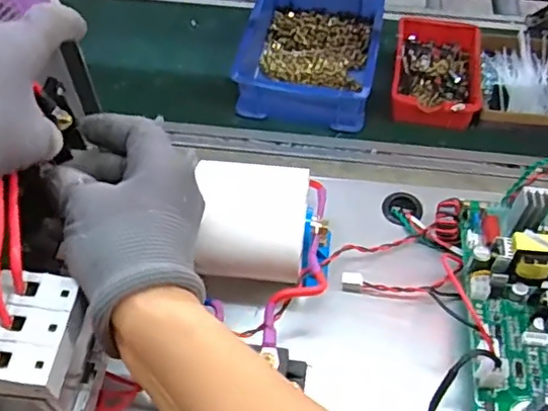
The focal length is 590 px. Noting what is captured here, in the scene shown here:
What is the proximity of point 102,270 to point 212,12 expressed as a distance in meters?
0.885

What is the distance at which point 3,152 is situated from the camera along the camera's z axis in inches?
10.53

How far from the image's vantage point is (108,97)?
99.3 centimetres

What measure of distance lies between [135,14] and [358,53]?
16.40 inches

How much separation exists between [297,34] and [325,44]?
5.2 cm

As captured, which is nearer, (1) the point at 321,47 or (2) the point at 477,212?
(2) the point at 477,212

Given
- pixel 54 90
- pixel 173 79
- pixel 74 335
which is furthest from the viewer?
pixel 173 79

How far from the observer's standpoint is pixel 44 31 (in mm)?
302

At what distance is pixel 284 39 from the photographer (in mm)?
1020

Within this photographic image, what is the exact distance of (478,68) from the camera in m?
0.947

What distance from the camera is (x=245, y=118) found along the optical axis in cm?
92.8

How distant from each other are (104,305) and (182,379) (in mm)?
48

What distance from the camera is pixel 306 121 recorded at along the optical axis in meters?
0.913

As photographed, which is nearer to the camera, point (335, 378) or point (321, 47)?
point (335, 378)

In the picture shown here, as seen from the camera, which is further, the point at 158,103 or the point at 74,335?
the point at 158,103

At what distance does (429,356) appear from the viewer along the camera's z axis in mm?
391

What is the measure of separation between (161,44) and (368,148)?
0.442m

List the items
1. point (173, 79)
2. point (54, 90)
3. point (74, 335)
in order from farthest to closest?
1. point (173, 79)
2. point (54, 90)
3. point (74, 335)

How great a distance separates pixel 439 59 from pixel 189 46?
43.9 cm

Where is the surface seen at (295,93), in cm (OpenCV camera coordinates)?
(3.2, -16.9, 89.4)

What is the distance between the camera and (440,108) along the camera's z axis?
34.62 inches

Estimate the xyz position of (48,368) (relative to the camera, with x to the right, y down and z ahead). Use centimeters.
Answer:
(-10.0, 7.2, 26.3)

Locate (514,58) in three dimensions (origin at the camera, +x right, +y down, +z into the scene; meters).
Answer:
(0.396, -0.243, 0.967)
